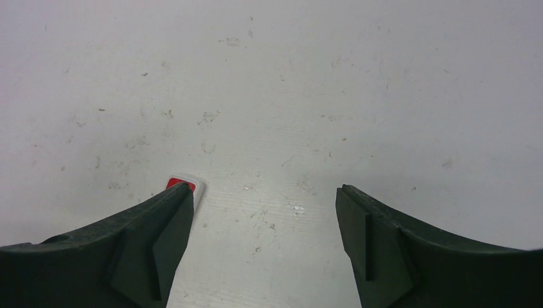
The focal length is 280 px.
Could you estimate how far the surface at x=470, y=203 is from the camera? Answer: 329 mm
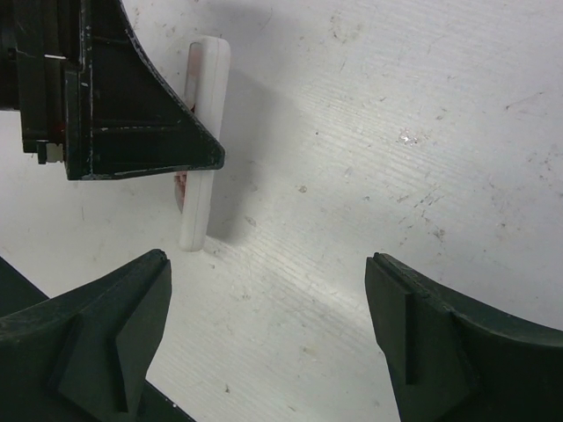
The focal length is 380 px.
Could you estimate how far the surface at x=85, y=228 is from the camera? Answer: 330 mm
